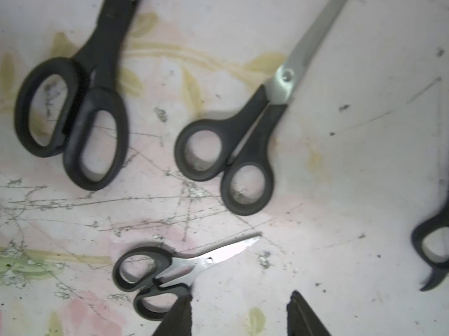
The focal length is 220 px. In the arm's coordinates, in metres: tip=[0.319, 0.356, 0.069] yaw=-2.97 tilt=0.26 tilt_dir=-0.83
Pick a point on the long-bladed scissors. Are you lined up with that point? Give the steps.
Long-bladed scissors: pixel (269, 101)
Going straight down, the gripper lands at: (249, 242)
Error right in the image: about 0.010 m
Error up in the image: about 0.082 m
Image right, in the arm's axes = (cos(yaw), sin(yaw)) = (cos(-2.97), sin(-2.97)) = (-0.985, -0.171)
Image up, in the arm's axes = (-sin(yaw), cos(yaw)) = (0.171, -0.985)
Move = error right * image right + error up * image up = 0.010 * (-0.985, -0.171) + 0.082 * (0.171, -0.985) = (0.004, -0.082) m
New position = tip + move = (0.319, 0.356) + (0.004, -0.082) = (0.323, 0.274) m
Length of the move = sqrt(0.004^2 + (-0.082)^2) = 0.082 m
Lined up (within 0.02 m)? 0.082 >= 0.02, so no
